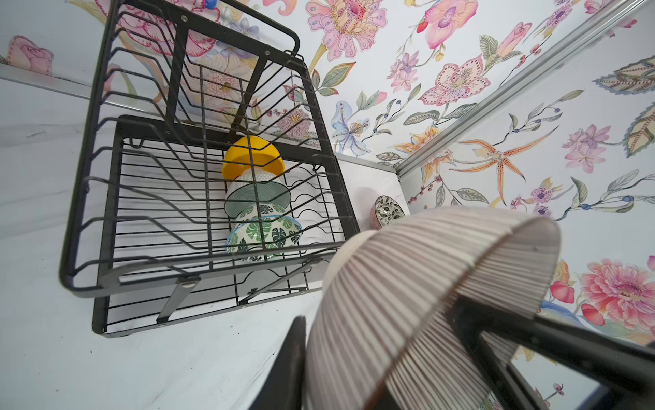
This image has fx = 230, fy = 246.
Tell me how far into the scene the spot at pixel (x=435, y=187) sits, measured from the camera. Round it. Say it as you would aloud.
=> seventy-eight centimetres
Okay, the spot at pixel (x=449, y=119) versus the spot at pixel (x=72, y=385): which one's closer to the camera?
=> the spot at pixel (x=72, y=385)
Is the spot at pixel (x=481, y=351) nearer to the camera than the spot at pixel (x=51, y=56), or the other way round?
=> the spot at pixel (x=481, y=351)
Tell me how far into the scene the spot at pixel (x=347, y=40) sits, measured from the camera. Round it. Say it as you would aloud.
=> forty-six centimetres
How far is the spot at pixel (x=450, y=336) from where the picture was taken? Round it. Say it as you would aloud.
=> twelve centimetres
